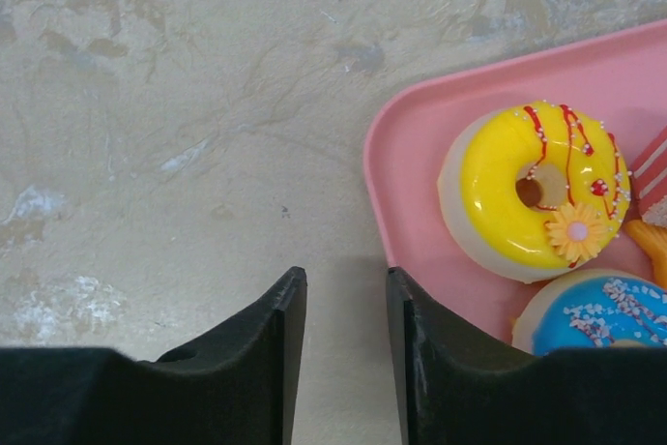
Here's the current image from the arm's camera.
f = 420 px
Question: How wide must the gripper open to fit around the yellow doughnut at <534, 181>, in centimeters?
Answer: 6.5 centimeters

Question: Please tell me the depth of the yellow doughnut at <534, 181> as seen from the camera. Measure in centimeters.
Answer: 15.8 centimeters

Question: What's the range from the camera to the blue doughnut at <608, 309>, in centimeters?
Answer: 14.2 centimeters

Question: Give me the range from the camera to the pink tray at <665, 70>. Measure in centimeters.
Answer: 18.2 centimeters

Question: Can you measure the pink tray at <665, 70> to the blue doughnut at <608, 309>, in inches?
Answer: 4.6 inches

